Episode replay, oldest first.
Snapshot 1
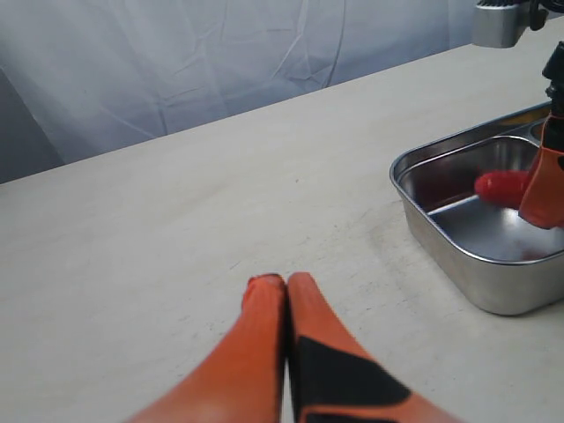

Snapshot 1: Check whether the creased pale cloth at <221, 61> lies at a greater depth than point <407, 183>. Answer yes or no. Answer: yes
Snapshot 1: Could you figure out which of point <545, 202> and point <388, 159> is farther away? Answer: point <388, 159>
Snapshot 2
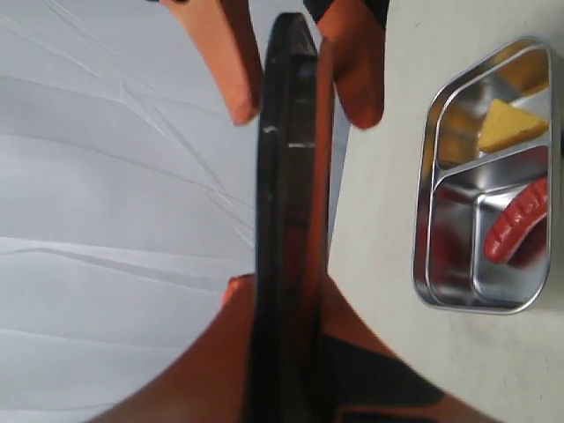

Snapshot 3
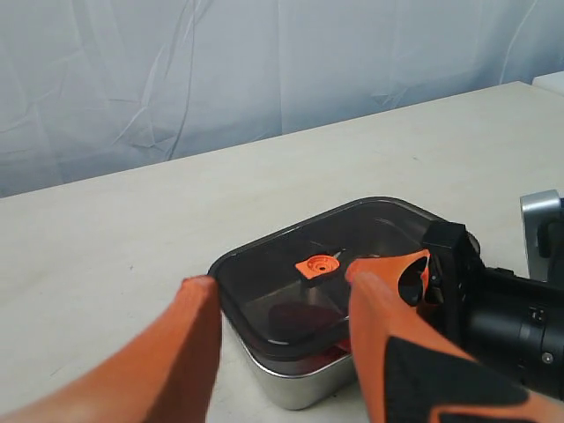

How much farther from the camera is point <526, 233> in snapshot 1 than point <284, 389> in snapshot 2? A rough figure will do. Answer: 273 millimeters
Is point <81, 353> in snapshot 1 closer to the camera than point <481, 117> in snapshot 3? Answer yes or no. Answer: yes
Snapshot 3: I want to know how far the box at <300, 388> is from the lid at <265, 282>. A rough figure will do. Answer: 111 millimeters
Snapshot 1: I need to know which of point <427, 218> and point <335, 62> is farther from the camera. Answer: point <335, 62>
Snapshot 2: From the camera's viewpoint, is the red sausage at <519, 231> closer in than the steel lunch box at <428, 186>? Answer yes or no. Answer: yes
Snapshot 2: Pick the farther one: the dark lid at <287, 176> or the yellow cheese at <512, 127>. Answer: the yellow cheese
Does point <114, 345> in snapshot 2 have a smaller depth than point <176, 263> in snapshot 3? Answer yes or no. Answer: no
